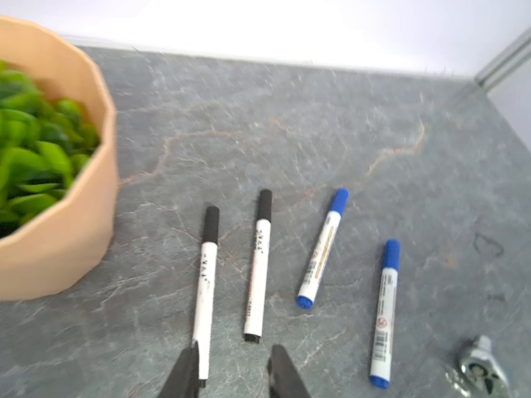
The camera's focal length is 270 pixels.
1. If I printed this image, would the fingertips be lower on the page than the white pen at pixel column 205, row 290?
Yep.
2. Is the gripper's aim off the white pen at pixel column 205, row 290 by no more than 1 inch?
Nope.
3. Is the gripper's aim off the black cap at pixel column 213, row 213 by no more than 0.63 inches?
Nope.
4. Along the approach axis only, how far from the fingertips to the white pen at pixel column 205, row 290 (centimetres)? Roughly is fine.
11 centimetres along the approach axis.
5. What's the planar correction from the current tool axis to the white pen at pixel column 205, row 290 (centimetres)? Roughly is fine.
Move 2 centimetres left and 6 centimetres down.
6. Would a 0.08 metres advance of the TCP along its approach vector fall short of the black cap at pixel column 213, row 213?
Yep.
